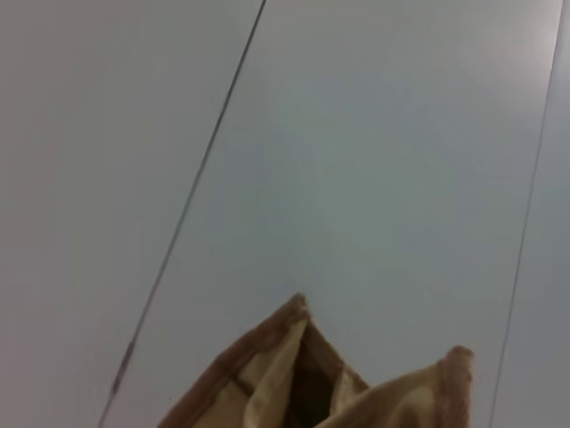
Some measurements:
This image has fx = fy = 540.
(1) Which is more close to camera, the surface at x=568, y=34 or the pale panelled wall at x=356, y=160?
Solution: pale panelled wall at x=356, y=160
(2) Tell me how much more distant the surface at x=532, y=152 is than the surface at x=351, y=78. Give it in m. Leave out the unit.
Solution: 0.103
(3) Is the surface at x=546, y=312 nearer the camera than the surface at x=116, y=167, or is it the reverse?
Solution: surface at x=116, y=167
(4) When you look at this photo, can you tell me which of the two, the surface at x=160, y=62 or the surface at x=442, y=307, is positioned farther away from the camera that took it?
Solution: surface at x=442, y=307
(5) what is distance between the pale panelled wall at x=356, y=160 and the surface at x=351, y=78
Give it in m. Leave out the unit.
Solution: 0.092
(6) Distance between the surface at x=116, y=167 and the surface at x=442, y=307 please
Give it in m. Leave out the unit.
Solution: 0.365
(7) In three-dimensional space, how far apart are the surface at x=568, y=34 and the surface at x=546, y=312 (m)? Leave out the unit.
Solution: 0.395
